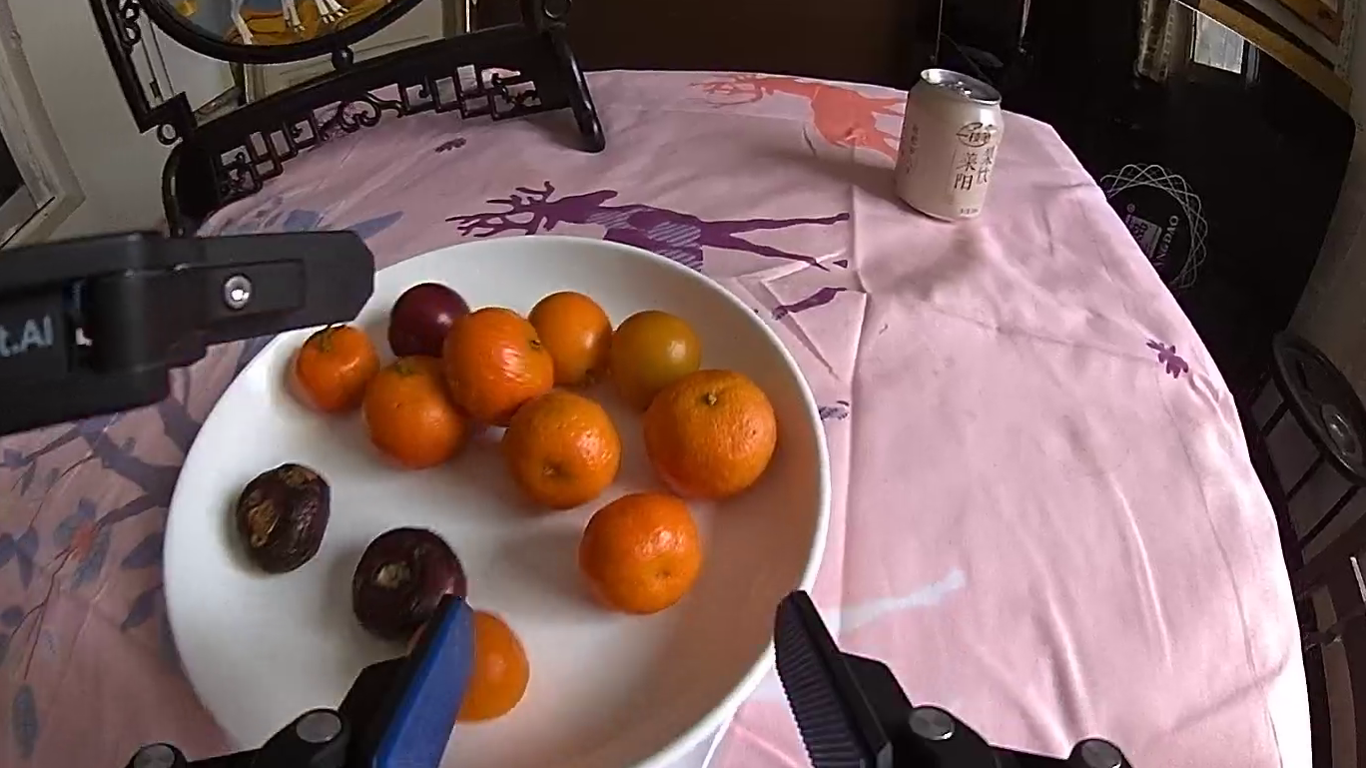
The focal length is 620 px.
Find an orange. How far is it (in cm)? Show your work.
Location: (642, 552)
Edge pixels: (588, 580), (697, 526)
Size in pixels = √((697 - 588)² + (580 - 526)²) = 122 px
True size ≈ 3.8 cm
Depth = focal length × true size / size in pixels = 620 × 3.8 / 122 = 19.3 cm
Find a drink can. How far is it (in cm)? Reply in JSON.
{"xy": [950, 146], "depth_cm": 29.9}
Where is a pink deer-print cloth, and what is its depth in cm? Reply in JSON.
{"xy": [1037, 444], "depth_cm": 22.5}
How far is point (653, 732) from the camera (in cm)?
15.5
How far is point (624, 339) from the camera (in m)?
0.235
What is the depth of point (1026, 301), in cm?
27.6
